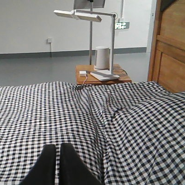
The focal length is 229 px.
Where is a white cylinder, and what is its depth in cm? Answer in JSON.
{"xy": [102, 56], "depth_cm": 185.6}
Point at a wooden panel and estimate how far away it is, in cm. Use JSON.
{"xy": [180, 51], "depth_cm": 113.1}
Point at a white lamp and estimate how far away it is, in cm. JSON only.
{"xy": [78, 15], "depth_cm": 129.5}
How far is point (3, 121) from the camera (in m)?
1.014
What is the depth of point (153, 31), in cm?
141.7
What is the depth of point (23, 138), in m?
0.850
